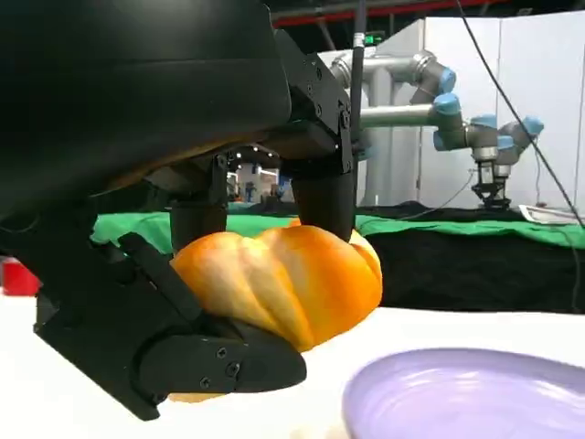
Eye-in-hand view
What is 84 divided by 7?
It's 12.
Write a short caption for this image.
A black robot gripper holds a golden-brown bread roll beside a purple plate on a white table.
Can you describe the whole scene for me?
A black gripper holds what looks like a golden bread roll over a white surface, with a light purple dish at the lower right. Behind it are black and green cloths, and a robot arm with blue joint caps stands in front of white panels.
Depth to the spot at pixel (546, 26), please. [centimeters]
roughly 173.3 cm
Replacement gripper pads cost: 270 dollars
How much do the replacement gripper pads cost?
The replacement gripper pads cost 270 dollars.
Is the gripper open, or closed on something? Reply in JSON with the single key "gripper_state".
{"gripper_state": "closed on an object"}
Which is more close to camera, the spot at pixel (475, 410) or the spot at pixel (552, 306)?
the spot at pixel (475, 410)
